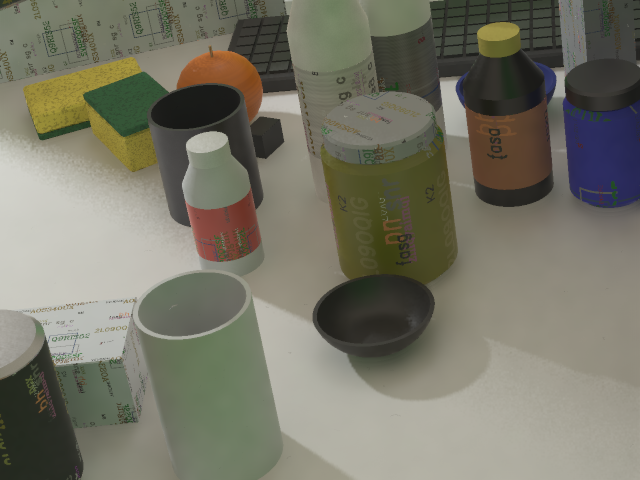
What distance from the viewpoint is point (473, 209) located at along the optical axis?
3.956 feet

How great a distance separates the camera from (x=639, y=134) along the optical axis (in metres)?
1.15

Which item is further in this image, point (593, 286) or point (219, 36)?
point (219, 36)

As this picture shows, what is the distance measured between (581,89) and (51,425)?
1.436ft

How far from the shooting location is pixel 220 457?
0.97 meters

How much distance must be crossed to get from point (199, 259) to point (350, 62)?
18.0cm

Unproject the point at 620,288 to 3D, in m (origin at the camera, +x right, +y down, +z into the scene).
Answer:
(0.202, 0.033, 1.094)

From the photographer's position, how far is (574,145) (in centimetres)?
116.0

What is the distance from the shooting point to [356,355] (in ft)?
3.47

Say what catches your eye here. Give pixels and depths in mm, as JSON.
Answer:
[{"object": "mug", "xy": [209, 376], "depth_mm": 936}, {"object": "block", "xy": [266, 136], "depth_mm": 1312}]

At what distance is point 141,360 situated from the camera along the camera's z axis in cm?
107.6

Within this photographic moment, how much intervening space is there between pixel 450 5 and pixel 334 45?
13.07 inches

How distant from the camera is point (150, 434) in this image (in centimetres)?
103.9

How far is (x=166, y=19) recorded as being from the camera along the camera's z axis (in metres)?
1.51

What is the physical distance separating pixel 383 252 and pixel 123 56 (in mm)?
507

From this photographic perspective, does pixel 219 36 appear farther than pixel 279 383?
Yes

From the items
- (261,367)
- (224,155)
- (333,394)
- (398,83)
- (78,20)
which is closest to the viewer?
(261,367)

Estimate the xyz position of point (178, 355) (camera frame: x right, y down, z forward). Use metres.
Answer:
(-0.081, 0.066, 0.929)
